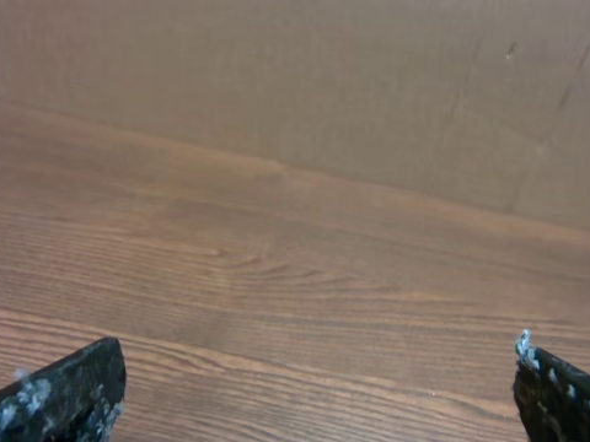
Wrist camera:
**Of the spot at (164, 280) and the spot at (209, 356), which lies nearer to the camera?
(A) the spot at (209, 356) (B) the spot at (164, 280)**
(A) the spot at (209, 356)

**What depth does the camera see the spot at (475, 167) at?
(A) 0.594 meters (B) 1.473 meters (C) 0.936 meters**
(A) 0.594 meters

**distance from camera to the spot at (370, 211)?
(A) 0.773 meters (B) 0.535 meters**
(B) 0.535 meters

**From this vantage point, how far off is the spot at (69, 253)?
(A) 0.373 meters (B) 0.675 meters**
(A) 0.373 meters

